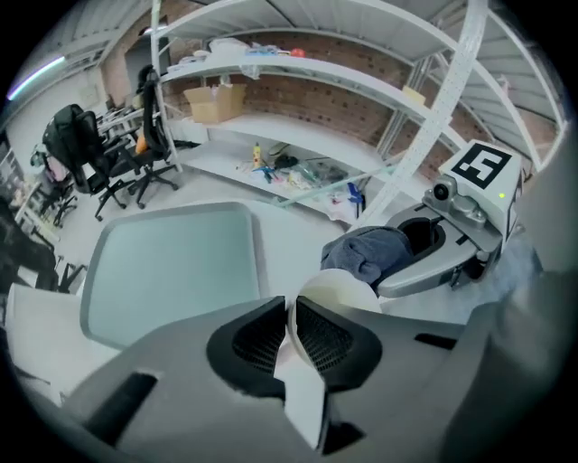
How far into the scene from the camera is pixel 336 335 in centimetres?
6.2

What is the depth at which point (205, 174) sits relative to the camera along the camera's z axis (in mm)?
1296

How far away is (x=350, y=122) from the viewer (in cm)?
99.4

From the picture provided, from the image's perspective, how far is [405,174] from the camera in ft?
1.94

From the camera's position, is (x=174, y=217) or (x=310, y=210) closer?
(x=174, y=217)

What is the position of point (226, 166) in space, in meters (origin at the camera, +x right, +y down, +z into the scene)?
(-0.586, -0.600, 1.150)

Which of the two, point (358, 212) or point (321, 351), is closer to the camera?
point (321, 351)

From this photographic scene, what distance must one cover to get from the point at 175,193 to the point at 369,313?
1.59 m

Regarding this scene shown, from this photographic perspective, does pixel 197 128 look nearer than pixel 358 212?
No

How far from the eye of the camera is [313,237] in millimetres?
244

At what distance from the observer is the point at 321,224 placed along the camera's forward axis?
117.9cm

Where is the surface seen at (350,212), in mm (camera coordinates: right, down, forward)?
(506, -144, 1050)

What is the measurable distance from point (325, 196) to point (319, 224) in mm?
248

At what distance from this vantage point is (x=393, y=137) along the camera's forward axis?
0.87 meters

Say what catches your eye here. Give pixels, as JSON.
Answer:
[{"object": "mug", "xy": [336, 288]}]

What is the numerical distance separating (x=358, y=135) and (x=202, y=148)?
169.8cm

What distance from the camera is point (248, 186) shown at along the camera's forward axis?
1.29 meters

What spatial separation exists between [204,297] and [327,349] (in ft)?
0.54
